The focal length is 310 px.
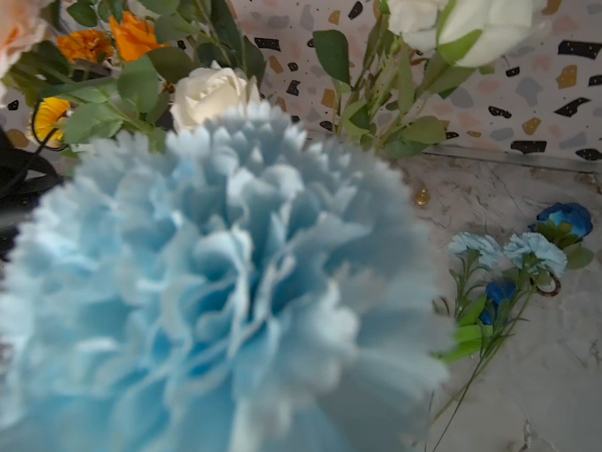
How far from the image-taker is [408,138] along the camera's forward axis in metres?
0.28

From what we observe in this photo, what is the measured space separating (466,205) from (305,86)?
0.39 meters

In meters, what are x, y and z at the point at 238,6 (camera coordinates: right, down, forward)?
(-0.116, -0.378, 0.549)

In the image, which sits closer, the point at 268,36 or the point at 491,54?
the point at 491,54

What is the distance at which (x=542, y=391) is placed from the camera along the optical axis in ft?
1.50

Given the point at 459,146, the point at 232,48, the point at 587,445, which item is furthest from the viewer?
the point at 459,146

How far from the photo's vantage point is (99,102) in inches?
8.82

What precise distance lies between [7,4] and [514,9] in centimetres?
27.6

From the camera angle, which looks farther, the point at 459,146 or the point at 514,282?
the point at 459,146

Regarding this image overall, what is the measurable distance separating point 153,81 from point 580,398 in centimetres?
62.0

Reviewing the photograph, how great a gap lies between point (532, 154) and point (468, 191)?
14.6 cm

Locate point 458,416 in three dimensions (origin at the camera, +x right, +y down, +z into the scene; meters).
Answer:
(0.218, 0.244, 0.461)

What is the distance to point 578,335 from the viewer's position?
0.48m

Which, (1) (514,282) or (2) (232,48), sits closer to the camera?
(2) (232,48)

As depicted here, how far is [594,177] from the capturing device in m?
0.57

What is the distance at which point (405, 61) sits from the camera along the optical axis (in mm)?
249

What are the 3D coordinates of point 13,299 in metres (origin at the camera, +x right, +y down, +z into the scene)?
(-0.057, 0.013, 0.061)

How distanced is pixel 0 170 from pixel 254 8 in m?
0.48

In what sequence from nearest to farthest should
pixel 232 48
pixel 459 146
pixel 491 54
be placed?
pixel 491 54, pixel 232 48, pixel 459 146

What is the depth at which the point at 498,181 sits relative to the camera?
600 millimetres

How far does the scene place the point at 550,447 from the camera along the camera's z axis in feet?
1.42

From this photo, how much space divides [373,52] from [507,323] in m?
0.41

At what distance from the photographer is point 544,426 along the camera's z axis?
442mm
